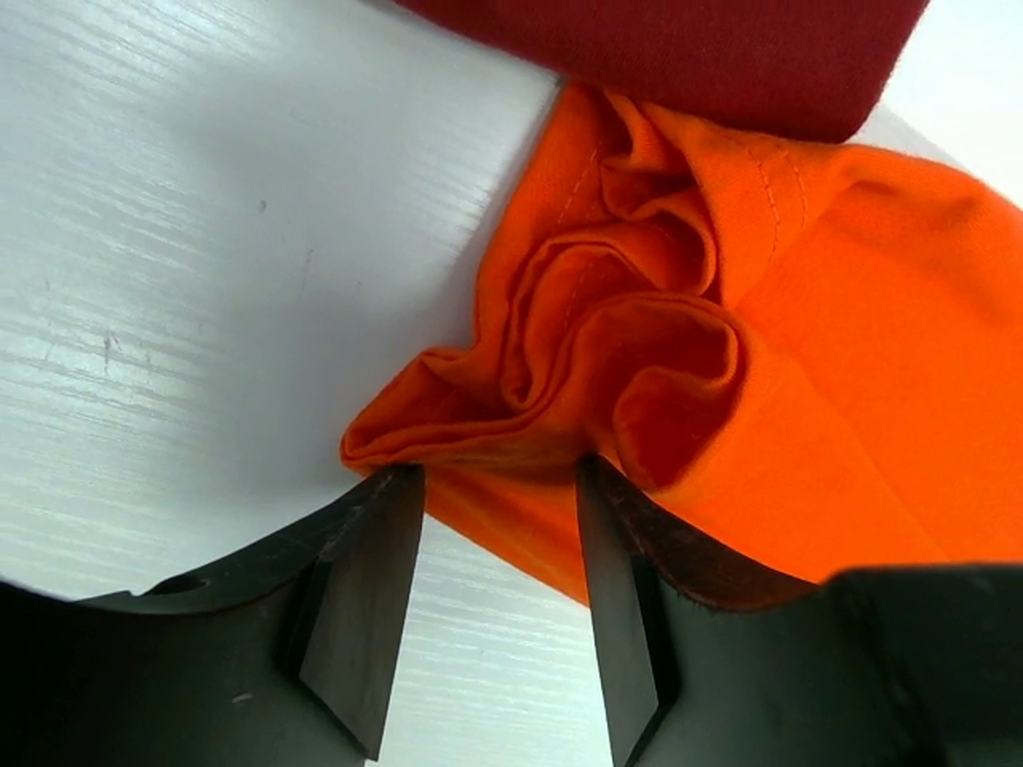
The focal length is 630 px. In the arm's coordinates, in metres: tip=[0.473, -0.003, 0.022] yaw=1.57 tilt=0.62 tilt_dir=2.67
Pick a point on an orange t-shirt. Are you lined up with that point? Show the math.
Orange t-shirt: at (776, 323)
Spot straight below the gripper: (491, 460)
Offset right in the picture ~ 0.077 m
Offset up in the picture ~ 0.028 m
Picture right, in the arm's axes = (cos(yaw), sin(yaw)) = (cos(1.57), sin(1.57)) = (0.001, 1.000)
Picture up, in the arm's axes = (-sin(yaw), cos(yaw)) = (-1.000, 0.001)
Move = offset right * picture right + offset up * picture up = 0.077 * (0.001, 1.000) + 0.028 * (-1.000, 0.001) = (-0.028, 0.077) m
New position = tip + move = (0.473, -0.003) + (-0.028, 0.077) = (0.445, 0.074) m
Distance to move = sqrt((-0.028)**2 + 0.077**2) = 0.082 m
Lined up (within 0.02 m)? 0.082 >= 0.02, so no
